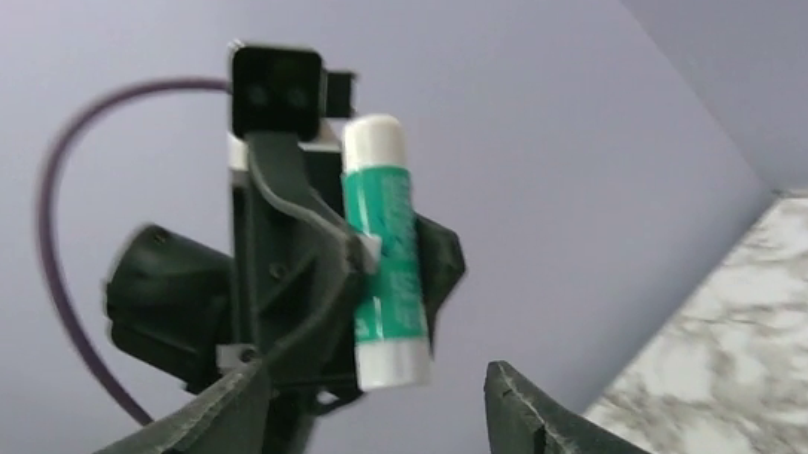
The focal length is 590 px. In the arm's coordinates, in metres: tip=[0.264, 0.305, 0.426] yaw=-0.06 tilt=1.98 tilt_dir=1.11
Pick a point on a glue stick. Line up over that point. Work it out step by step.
Glue stick: pixel (390, 332)
Spot straight below the gripper: (374, 377)
Offset right in the picture ≈ 0.011 m
Offset up in the picture ≈ 0.000 m
Picture right, in the arm's axes = (cos(yaw), sin(yaw)) = (cos(-0.06), sin(-0.06)) = (0.998, -0.060)
Picture up, in the arm's axes = (-sin(yaw), cos(yaw)) = (0.060, 0.998)
Move = offset right × picture right + offset up × picture up = 0.011 × (0.998, -0.060) + 0.000 × (0.060, 0.998) = (0.011, -0.001) m
New position = tip + move = (0.264, 0.305) + (0.011, -0.001) = (0.275, 0.304) m
Distance to move = √(0.011² + (-0.001)²) = 0.011 m
Lined up already (within 0.02 m)? 0.011 < 0.02, so yes
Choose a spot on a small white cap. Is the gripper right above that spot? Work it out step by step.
Small white cap: pixel (374, 139)
Spot straight below the gripper: (374, 377)
Offset right in the picture ≈ 0.039 m
Offset up in the picture ≈ 0.028 m
Picture right, in the arm's axes = (cos(yaw), sin(yaw)) = (cos(-0.06), sin(-0.06)) = (0.998, -0.060)
Picture up, in the arm's axes = (-sin(yaw), cos(yaw)) = (0.060, 0.998)
Move = offset right × picture right + offset up × picture up = 0.039 × (0.998, -0.060) + 0.028 × (0.060, 0.998) = (0.041, 0.026) m
New position = tip + move = (0.264, 0.305) + (0.041, 0.026) = (0.305, 0.331) m
Distance to move = √(0.041² + 0.026²) = 0.049 m
Lined up (within 0.02 m)? 0.049 ≥ 0.02, so no
